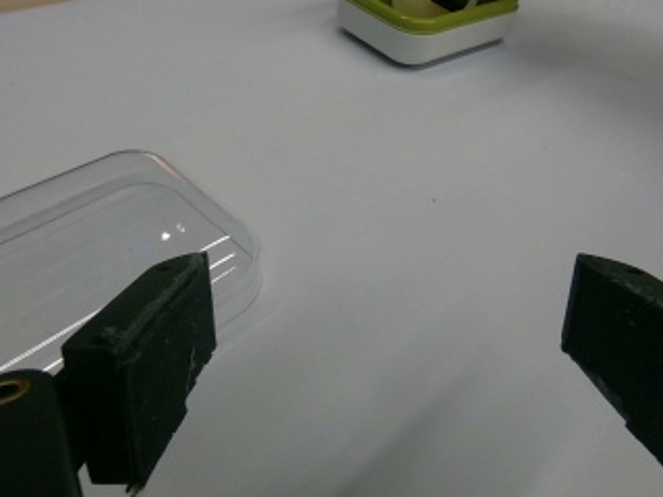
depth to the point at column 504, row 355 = 182 mm.
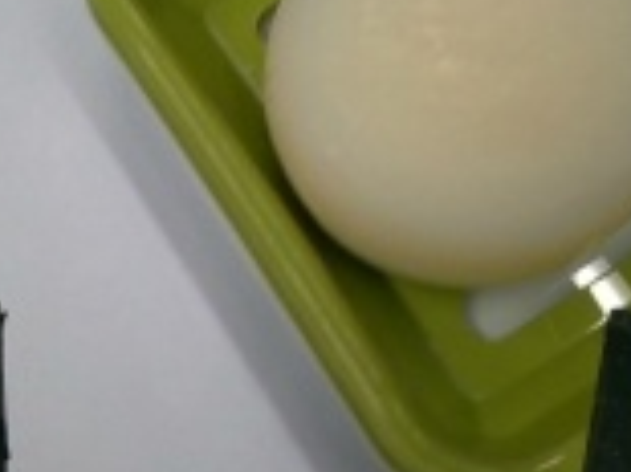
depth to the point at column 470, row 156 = 133 mm.
